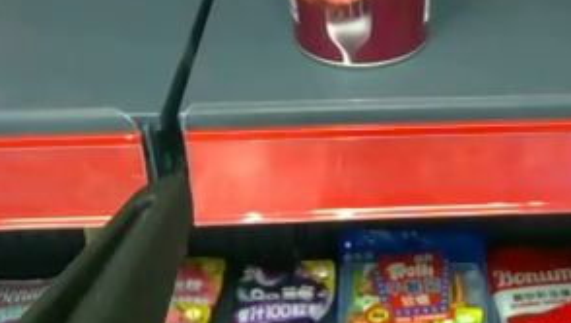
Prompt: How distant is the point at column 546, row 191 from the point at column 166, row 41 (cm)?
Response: 18.6 cm

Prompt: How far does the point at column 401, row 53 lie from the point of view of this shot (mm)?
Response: 283 mm

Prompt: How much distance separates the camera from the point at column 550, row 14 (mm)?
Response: 307 mm

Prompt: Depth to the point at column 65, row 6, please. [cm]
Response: 35.5 cm

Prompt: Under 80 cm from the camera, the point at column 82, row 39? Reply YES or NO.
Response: YES

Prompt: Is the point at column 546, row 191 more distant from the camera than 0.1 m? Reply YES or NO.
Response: YES

